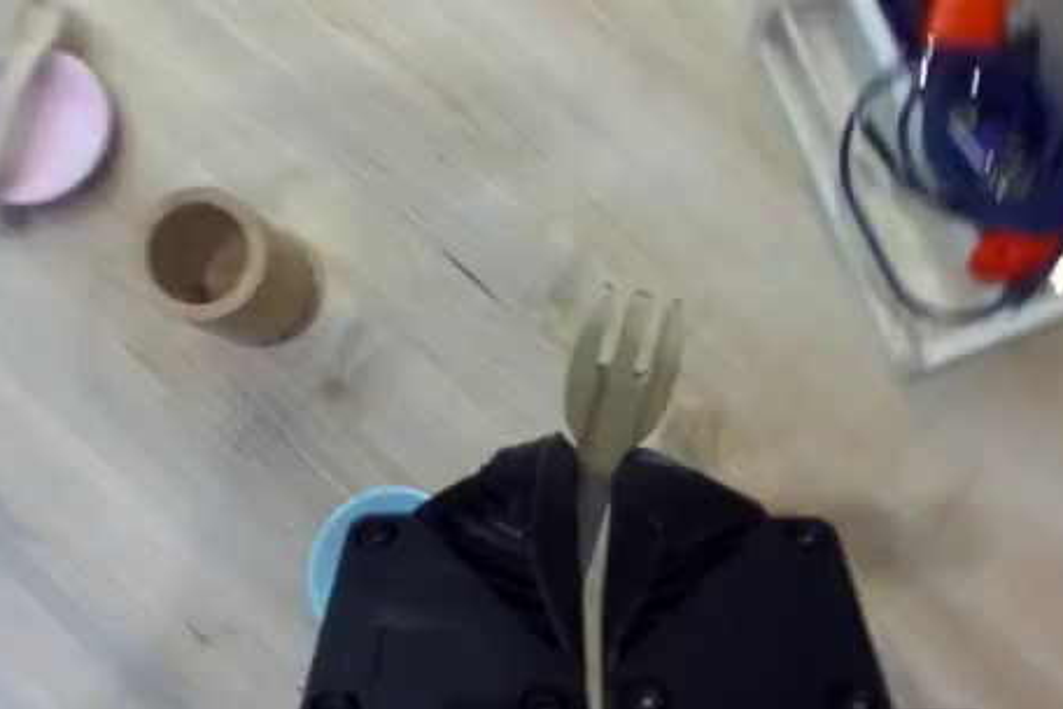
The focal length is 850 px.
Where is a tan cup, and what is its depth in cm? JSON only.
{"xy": [229, 267], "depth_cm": 39.2}
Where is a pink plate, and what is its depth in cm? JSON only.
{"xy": [57, 152], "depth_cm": 41.0}
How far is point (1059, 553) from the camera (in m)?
0.399
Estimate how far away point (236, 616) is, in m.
0.398
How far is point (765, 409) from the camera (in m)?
0.405
